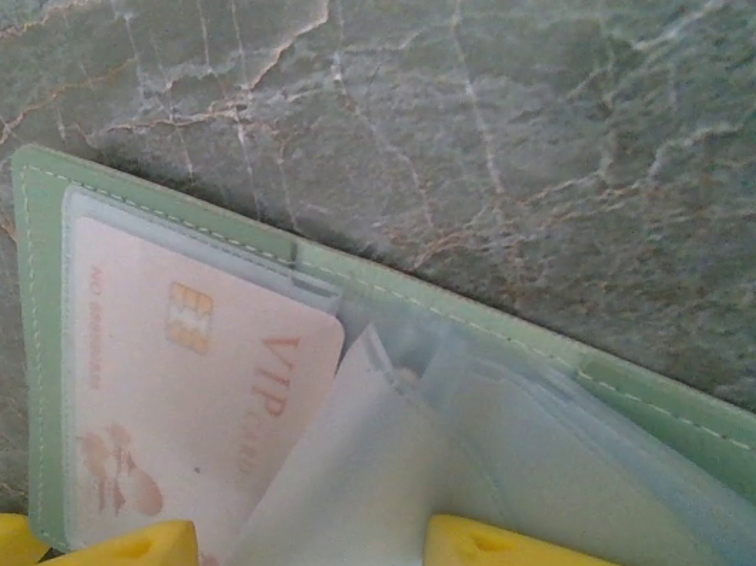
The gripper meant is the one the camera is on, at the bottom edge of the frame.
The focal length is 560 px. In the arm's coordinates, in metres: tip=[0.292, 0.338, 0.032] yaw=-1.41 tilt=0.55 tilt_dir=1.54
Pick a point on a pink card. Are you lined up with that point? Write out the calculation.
Pink card: at (172, 394)
Spot straight below the gripper: (315, 533)
Error right in the picture ≈ -0.030 m
Error up in the picture ≈ 0.018 m
Picture right, in the arm's axes = (cos(yaw), sin(yaw)) = (cos(-1.41), sin(-1.41)) = (0.160, -0.987)
Picture up, in the arm's axes = (-sin(yaw), cos(yaw)) = (0.987, 0.160)
Move = error right * picture right + error up * picture up = -0.030 * (0.160, -0.987) + 0.018 * (0.987, 0.160) = (0.013, 0.032) m
New position = tip + move = (0.292, 0.338) + (0.013, 0.032) = (0.305, 0.370) m
Distance to move = sqrt(0.013^2 + 0.032^2) = 0.035 m
Lined up (within 0.02 m)? 0.035 >= 0.02, so no
